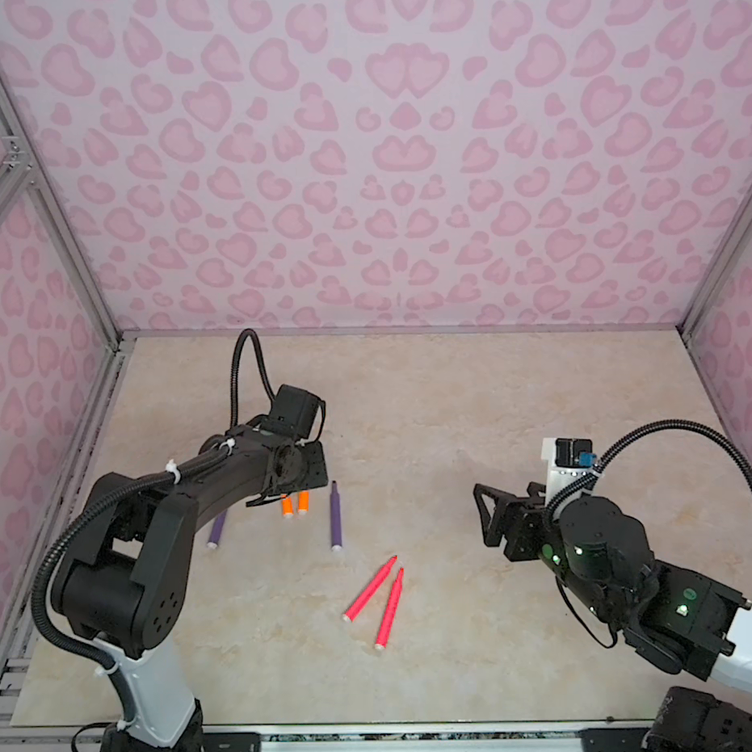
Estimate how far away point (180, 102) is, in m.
0.913
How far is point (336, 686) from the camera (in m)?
0.813
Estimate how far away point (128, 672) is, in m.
0.542
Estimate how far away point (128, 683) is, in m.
0.555
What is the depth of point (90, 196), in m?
1.028
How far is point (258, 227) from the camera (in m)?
1.081
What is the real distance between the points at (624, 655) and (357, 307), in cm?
75.8
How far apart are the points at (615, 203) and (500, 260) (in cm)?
21.8
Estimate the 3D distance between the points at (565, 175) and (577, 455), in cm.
57.6
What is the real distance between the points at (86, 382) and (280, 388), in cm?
59.1
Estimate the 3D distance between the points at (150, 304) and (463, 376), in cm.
63.9
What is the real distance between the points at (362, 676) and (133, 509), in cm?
45.0
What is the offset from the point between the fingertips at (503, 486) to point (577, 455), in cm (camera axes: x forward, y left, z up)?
-11.7, -5.3, 5.3
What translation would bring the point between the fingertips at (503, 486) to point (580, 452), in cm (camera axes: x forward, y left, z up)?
-11.6, -5.6, 5.6
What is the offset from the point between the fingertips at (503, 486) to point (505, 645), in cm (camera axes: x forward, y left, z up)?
8.8, -2.2, -23.7
